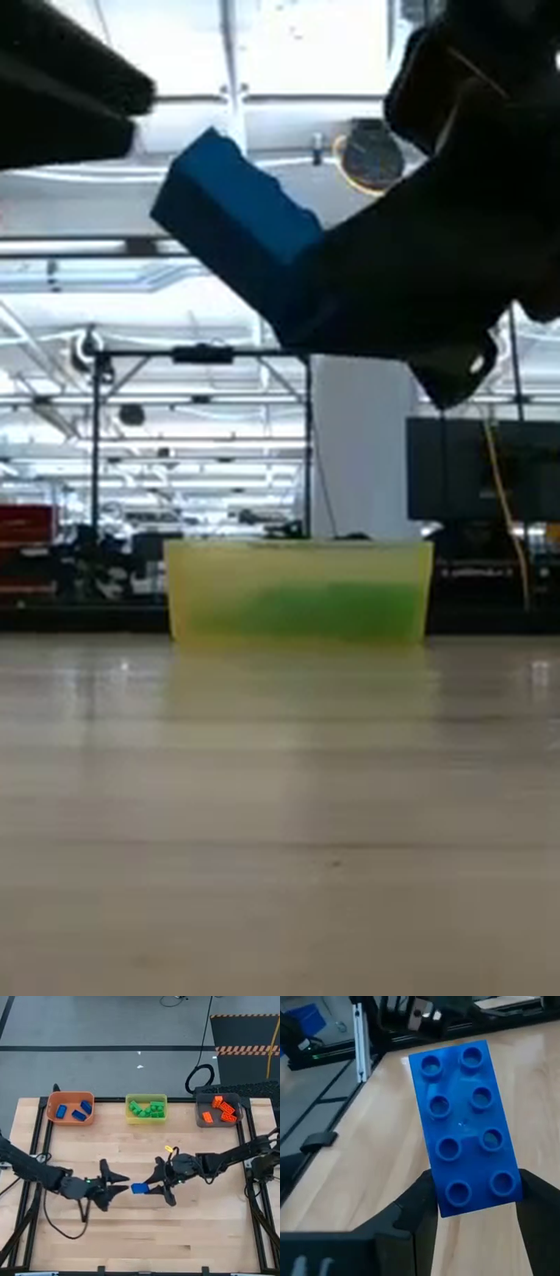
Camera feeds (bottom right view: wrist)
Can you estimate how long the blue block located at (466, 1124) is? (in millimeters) Approximately 65 millimeters
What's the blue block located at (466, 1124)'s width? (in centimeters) Approximately 3.2 centimeters
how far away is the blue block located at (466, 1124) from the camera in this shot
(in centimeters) Approximately 9.7 centimeters
